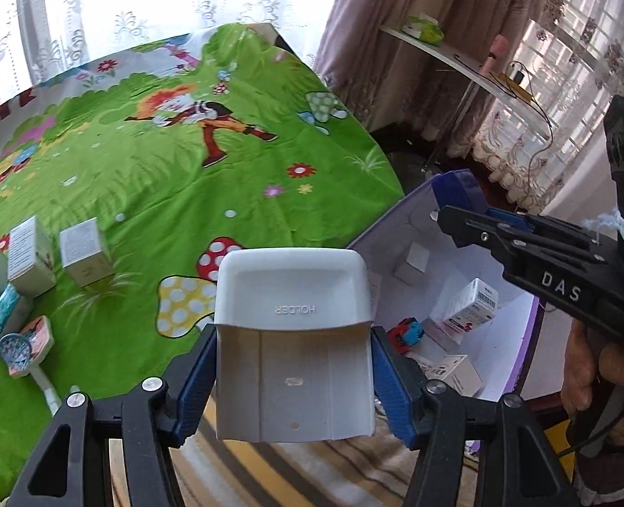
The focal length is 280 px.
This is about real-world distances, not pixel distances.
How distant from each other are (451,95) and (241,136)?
1446 mm

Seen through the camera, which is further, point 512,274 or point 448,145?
point 448,145

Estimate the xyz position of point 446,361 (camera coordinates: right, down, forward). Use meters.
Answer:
(0.170, 0.134, 0.305)

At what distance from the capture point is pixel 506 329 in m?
0.34

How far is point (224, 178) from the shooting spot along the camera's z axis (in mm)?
302

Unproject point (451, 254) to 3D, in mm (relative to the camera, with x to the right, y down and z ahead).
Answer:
(241, 2, 443)

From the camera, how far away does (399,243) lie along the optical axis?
0.44 meters

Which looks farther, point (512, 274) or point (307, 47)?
point (307, 47)

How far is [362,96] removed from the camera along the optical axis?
1.00 m

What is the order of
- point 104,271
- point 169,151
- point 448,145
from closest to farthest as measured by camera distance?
1. point 104,271
2. point 169,151
3. point 448,145

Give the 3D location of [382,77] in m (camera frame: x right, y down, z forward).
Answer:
(0.325, -0.782, 1.052)

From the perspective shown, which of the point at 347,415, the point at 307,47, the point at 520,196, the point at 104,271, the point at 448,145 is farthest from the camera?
the point at 448,145

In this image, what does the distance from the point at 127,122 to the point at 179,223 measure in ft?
0.81

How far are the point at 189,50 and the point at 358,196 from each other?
50.7cm

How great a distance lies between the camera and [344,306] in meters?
0.11

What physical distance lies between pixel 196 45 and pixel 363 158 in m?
0.44

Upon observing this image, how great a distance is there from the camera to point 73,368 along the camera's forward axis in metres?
0.16

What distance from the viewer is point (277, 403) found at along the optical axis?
10.4 cm

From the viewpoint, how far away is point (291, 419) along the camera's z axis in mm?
102

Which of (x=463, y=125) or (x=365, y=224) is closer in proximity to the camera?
(x=365, y=224)

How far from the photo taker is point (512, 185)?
132.4cm

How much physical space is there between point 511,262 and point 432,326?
271mm

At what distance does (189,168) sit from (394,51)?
1.12 m
